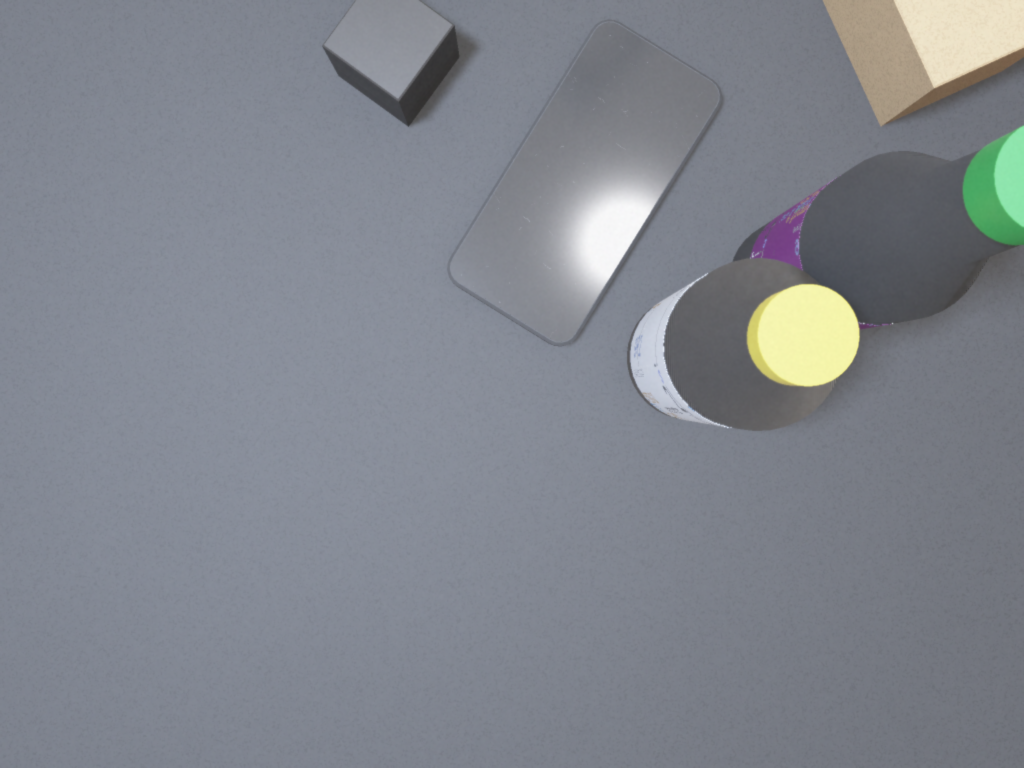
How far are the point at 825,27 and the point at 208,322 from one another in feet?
1.12

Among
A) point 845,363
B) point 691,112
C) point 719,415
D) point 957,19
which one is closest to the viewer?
point 845,363

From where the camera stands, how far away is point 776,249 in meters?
0.39

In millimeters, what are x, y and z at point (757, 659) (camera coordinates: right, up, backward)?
(122, -137, -472)

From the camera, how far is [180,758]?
47.2 cm

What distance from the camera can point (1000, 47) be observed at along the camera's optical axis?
413 mm

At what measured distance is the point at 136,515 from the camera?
473 mm

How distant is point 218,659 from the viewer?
47.2cm

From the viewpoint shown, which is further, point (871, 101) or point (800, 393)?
point (871, 101)

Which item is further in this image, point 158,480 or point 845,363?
point 158,480

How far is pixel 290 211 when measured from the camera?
47.4cm

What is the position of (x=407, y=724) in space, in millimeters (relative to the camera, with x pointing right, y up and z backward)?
(-52, -169, -472)

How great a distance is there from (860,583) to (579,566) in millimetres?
140

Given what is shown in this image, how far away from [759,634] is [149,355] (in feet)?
1.09

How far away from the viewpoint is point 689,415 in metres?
0.39

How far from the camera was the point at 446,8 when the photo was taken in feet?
1.56

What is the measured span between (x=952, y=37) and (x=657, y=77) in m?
0.13
